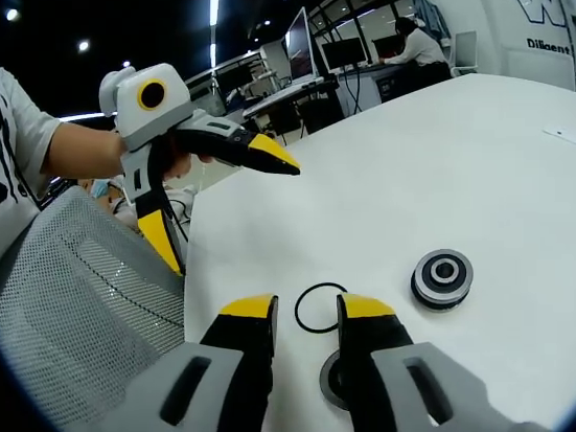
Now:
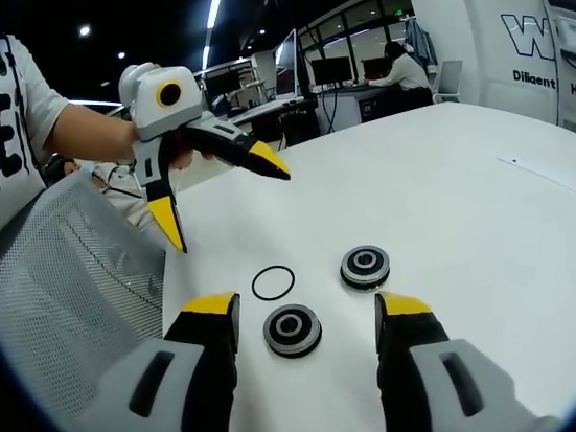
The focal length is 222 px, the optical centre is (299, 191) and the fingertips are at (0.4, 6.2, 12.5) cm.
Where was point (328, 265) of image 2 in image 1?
[383, 273]
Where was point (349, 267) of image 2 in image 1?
[425, 281]
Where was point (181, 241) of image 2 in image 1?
[177, 261]
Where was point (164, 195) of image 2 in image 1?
[155, 208]
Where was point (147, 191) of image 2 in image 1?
[137, 207]
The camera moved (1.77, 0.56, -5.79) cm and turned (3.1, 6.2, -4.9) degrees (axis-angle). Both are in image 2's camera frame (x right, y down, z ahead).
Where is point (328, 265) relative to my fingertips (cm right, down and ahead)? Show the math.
In image 1: (383, 273)
Lens distortion: too large to triangulate
Depth by eye ≈ 20.6 cm
Right of the camera ≈ 2.8 cm
Down from the camera ≈ 7.1 cm
From the fingertips = (right, down, depth) - fingertips = (2.8, 7.1, 20.6) - (0.4, 6.2, 12.5) = (2.4, 0.9, 8.1) cm
Would closing now pinch that exact spot? no
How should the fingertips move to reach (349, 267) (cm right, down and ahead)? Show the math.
In image 1: (425, 281)
Lens distortion: too large to triangulate
Depth by eye ≈ 17.7 cm
Right of the camera ≈ 4.2 cm
Down from the camera ≈ 6.4 cm
From the fingertips = (right, down, depth) - fingertips = (4.2, 6.4, 17.7) - (0.4, 6.2, 12.5) = (3.8, 0.2, 5.2) cm
Would closing now pinch that exact spot? no
